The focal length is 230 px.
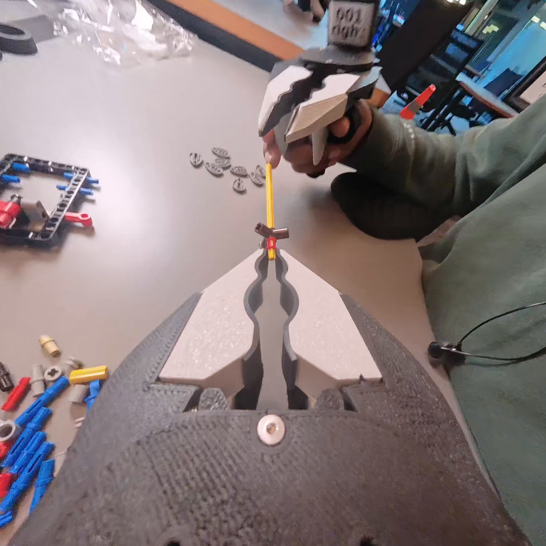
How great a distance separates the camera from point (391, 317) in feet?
0.797

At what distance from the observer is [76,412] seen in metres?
0.125

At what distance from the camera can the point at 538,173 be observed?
232 millimetres

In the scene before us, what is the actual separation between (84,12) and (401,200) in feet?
1.866

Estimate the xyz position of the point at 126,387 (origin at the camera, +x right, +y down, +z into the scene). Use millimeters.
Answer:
(-39, 31, 62)

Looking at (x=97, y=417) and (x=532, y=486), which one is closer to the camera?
(x=97, y=417)

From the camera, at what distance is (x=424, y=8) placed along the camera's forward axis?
902 millimetres

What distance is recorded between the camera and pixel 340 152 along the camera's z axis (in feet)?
0.885

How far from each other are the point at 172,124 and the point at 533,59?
6315mm

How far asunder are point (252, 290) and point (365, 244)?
0.242m

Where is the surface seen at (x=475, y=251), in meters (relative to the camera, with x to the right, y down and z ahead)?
(0.215, -0.023, 0.244)

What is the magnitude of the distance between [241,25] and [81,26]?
30.5 centimetres

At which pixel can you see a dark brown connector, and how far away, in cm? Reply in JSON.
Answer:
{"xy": [271, 233], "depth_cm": 15.0}

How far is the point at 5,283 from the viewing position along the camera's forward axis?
0.477 feet

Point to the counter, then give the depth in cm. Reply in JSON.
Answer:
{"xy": [153, 124], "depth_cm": 28.6}

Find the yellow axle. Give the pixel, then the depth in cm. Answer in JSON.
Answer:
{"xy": [269, 204], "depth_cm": 16.1}

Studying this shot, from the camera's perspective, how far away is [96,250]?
17.6 cm

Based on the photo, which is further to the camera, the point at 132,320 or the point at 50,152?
the point at 50,152

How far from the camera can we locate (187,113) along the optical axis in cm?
32.6

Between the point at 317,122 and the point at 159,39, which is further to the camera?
the point at 159,39
